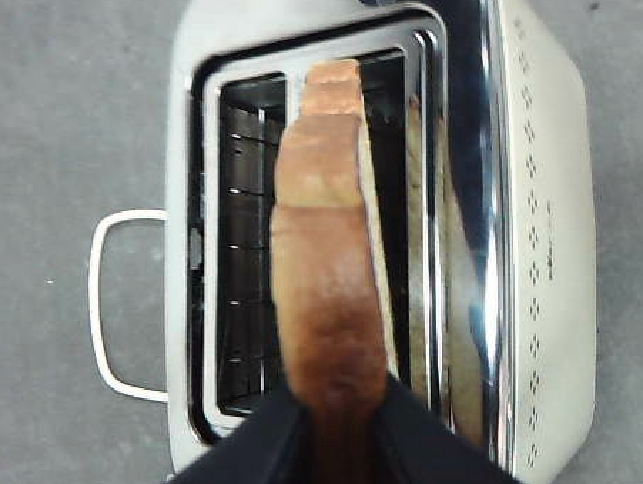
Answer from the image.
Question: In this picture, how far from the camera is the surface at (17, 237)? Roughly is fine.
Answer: Around 649mm.

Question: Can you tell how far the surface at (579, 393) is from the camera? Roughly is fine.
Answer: Around 303mm.

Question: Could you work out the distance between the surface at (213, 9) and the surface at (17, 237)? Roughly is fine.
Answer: Around 458mm.

